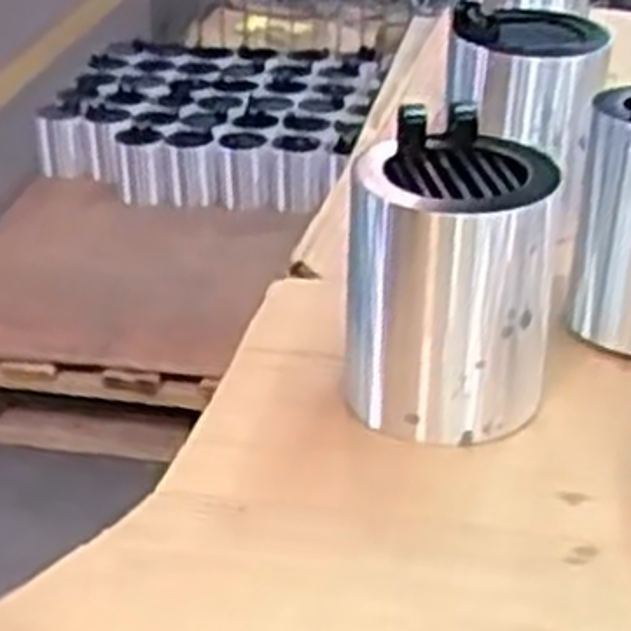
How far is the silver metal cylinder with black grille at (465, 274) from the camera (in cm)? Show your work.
Edges: (463, 104), (450, 447)
True size ≈ 15.0 cm
Size in the image = √((463 - 450)² + (447 - 104)²) = 343 px
Focal length ≈ 1240 px
Distance = focal length · true size / size in the image = 1240 · 15.0 / 343 = 54.2 cm
